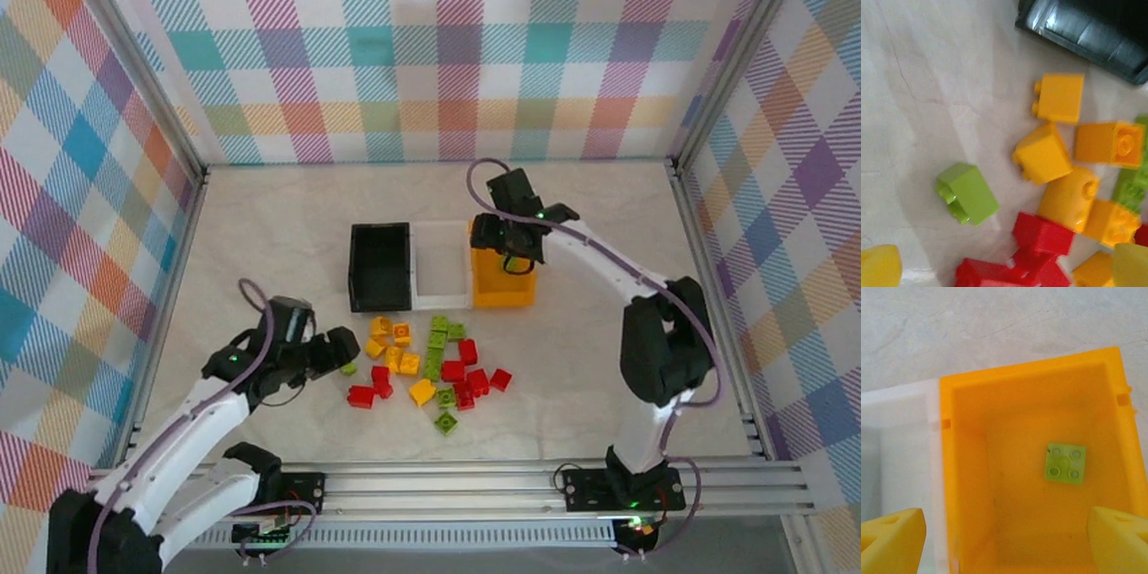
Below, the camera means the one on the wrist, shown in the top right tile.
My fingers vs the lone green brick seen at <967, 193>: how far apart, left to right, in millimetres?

Approximately 21 mm to the left.

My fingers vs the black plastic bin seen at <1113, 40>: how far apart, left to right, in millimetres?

Approximately 76 mm to the right.

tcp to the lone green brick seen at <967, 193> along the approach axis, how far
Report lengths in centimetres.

About 5.6 cm, forward only.

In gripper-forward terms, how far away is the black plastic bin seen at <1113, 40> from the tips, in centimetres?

It's 12.8 cm.

